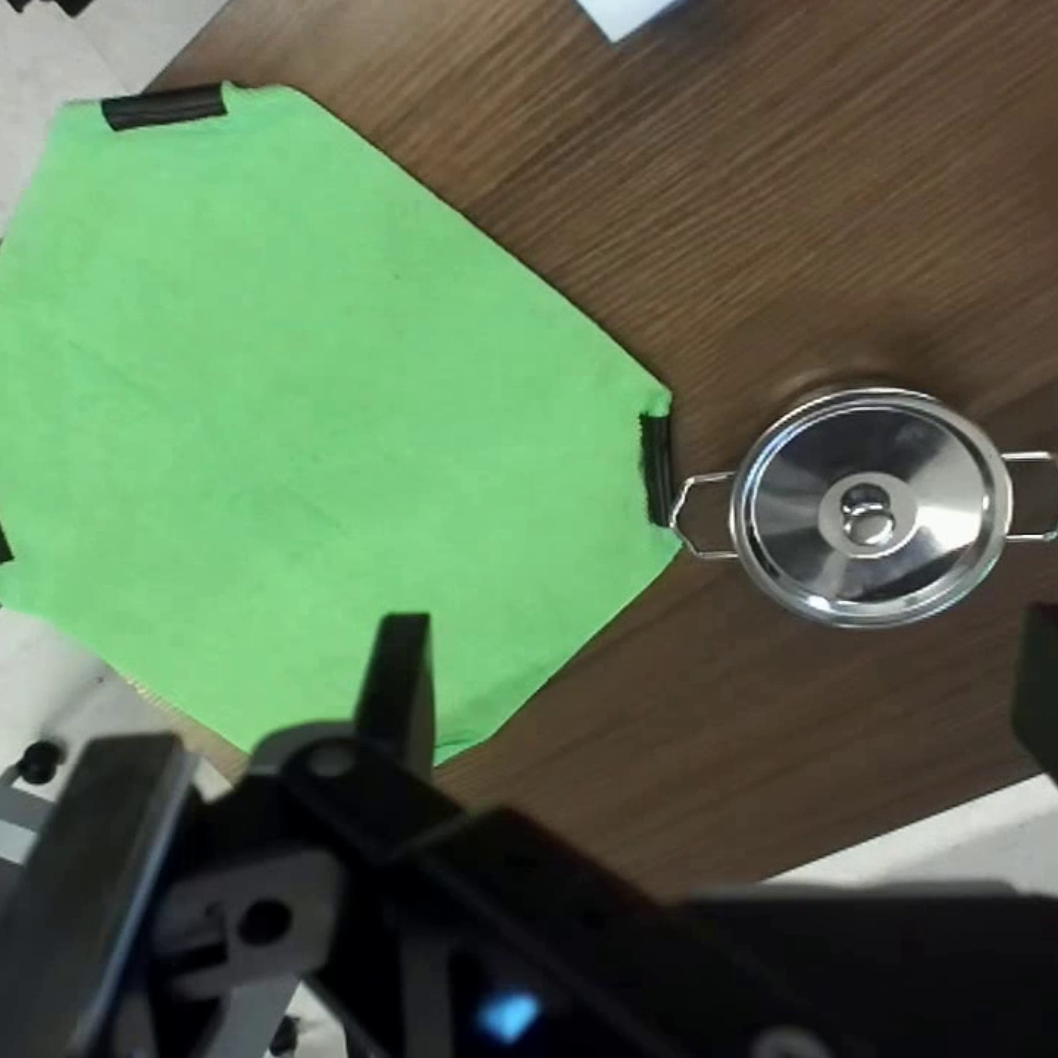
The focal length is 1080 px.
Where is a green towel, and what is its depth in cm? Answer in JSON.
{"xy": [290, 413], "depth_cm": 46.2}
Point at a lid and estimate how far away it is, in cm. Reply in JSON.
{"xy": [872, 497], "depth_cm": 41.1}
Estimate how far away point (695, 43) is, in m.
0.365
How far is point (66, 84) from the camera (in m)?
1.104
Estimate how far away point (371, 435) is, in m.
0.460
